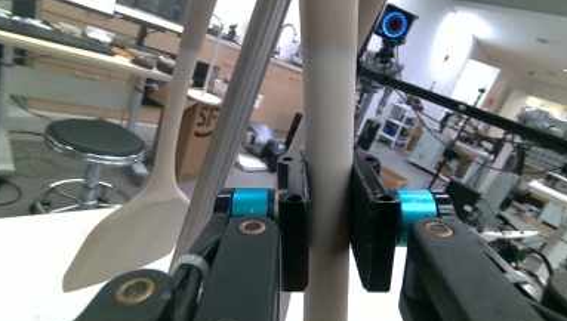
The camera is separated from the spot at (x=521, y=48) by 4.89 m.
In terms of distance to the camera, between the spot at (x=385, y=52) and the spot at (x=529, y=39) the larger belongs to the spot at (x=529, y=39).
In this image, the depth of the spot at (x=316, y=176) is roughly 0.09 m.
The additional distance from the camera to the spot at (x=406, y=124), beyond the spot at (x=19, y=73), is 4.20 m.
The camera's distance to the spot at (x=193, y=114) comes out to 1.79 m.
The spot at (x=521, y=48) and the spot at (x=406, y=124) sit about 2.07 m from each other.
